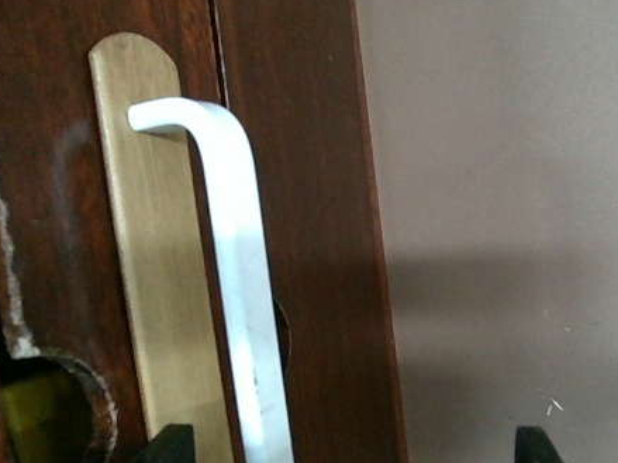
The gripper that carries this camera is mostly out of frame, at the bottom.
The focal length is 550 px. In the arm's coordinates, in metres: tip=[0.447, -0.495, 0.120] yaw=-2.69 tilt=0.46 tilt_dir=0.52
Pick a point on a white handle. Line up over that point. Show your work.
White handle: at (223, 144)
Where the gripper would land: (481, 340)
Offset right in the image: about -0.023 m
Offset up in the image: about 0.092 m
Image right, in the arm's axes = (cos(yaw), sin(yaw)) = (cos(-2.69), sin(-2.69)) = (-0.900, -0.436)
Image up, in the arm's axes = (-sin(yaw), cos(yaw)) = (0.436, -0.900)
Move = offset right * image right + offset up * image up = -0.023 * (-0.900, -0.436) + 0.092 * (0.436, -0.900) = (0.061, -0.073) m
Target = tip + move = (0.447, -0.495) + (0.061, -0.073) = (0.508, -0.568) m
Length of the move = sqrt(0.061^2 + (-0.073)^2) = 0.095 m
Lined up before moving (within 0.02 m)? 0.095 >= 0.02, so no
